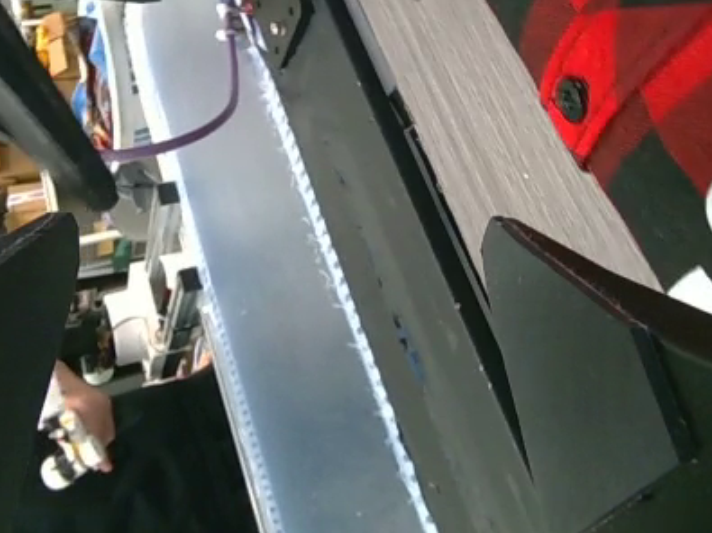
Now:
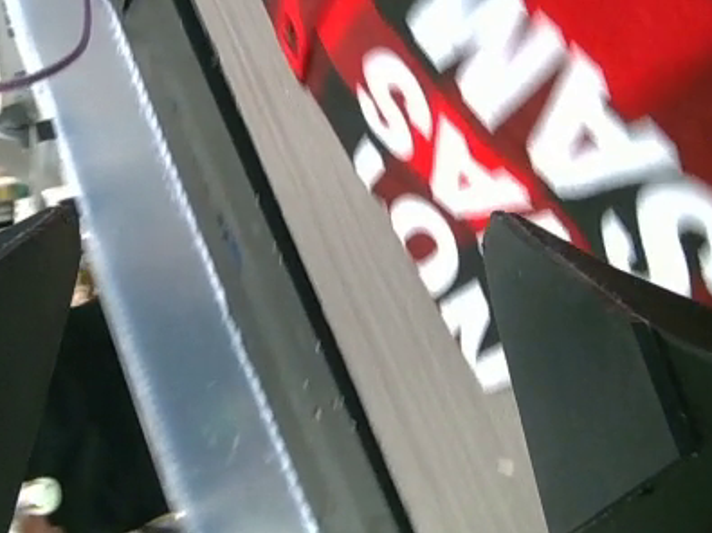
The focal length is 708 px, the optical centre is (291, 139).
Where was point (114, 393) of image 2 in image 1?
[224, 483]
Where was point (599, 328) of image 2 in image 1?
on the gripper
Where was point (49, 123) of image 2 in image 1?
[172, 186]
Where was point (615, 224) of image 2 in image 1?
out of view
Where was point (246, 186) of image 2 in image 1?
[440, 285]
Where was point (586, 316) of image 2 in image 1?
on the gripper
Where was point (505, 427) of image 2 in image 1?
out of view
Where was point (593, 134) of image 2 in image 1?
out of view
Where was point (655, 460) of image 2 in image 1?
on the gripper
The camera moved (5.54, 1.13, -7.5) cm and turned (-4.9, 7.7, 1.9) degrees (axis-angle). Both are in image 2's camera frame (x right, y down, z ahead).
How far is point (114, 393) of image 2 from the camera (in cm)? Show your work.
In image 1: (224, 483)
Lens distortion: small
Without the rotation = (224, 483) rotated by (4.9, -7.7, -1.9) degrees = (141, 421)
Shift in y = 421 - 393 = 28 px
Pixels from centre = 421 - 139 = 282 px
Depth = (focal length × move down - pixels from centre × move ahead) / shift = (708 × 1.13 - 282 × (-7.5)) / 28 = (800.04 - (-2115)) / 28 = 2915.04 / 28 = 104.1 cm
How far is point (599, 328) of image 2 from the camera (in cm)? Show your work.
In image 1: it moves with the camera, so can't triangulate
Estimated depth ≈ 9.5 cm
